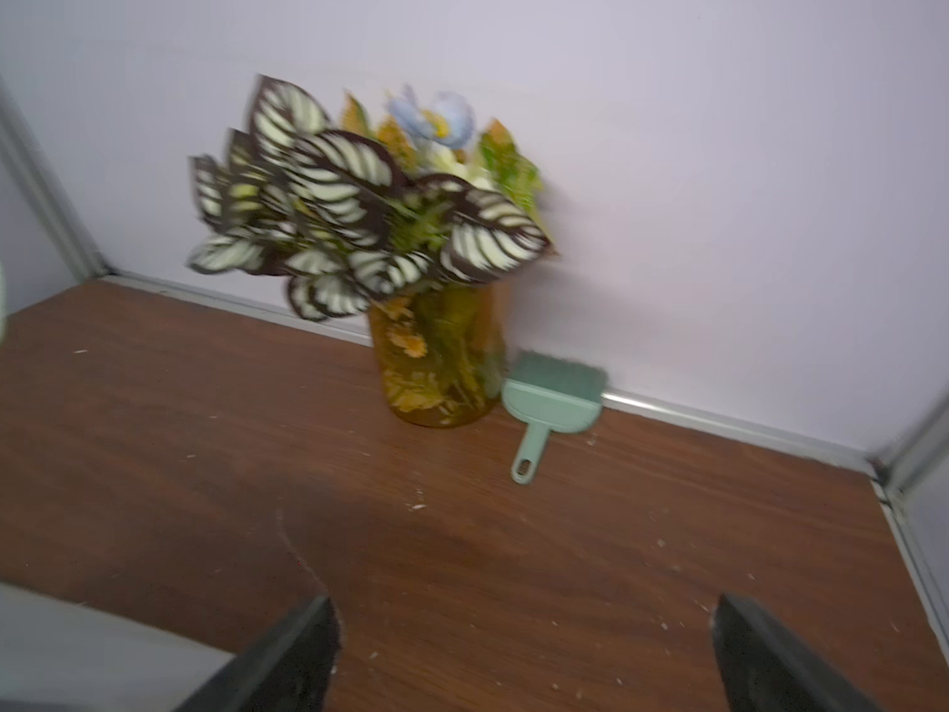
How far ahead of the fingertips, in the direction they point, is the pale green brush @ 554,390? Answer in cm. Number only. 40.1
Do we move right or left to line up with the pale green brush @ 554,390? right
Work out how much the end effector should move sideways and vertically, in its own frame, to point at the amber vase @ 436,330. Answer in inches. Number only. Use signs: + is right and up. [-2.8, -1.9]
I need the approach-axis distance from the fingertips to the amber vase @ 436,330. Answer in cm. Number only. 31.4
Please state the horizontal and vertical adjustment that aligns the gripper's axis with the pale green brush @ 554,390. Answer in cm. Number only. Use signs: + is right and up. [5.1, -15.4]
